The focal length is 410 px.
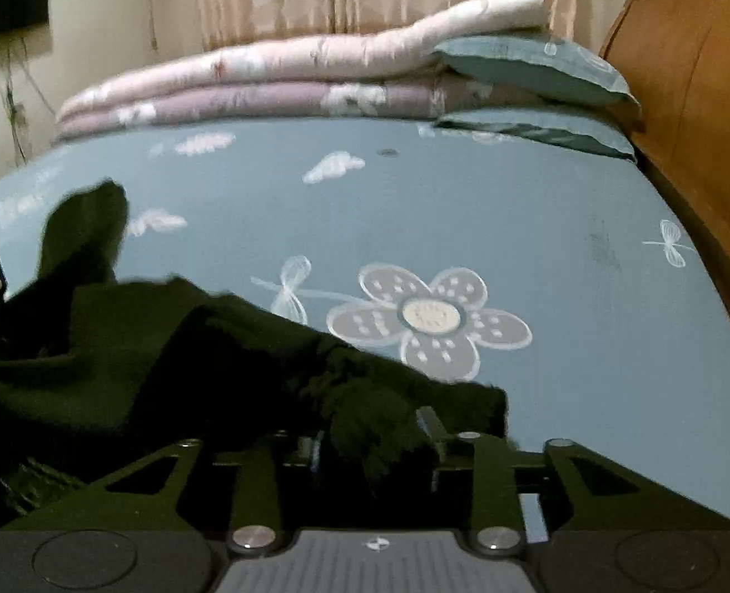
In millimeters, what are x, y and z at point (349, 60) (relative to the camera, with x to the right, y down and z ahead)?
(-42, -567, 873)

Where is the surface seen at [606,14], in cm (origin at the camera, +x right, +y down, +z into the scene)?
(128.5, -157.6, 156.5)

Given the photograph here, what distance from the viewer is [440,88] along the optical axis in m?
0.85

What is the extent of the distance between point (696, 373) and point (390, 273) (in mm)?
284

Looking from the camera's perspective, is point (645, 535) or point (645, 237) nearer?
point (645, 535)

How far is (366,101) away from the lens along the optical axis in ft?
2.98

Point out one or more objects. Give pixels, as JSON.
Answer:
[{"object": "garment", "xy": [170, 351]}, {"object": "bunched black cuff", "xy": [370, 412]}]

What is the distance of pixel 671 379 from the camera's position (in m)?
0.24

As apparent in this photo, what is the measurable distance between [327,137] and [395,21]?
5.868 ft

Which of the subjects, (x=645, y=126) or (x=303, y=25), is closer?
(x=645, y=126)

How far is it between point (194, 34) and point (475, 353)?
3.17m

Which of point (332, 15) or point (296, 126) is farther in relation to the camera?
point (332, 15)

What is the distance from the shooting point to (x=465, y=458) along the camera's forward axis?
8.6 centimetres

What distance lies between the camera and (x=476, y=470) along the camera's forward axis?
0.08 metres

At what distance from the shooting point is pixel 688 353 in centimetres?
26.1

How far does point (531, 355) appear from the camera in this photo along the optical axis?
0.28 m

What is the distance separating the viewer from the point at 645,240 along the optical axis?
0.41 m

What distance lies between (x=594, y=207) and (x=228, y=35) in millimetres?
2822
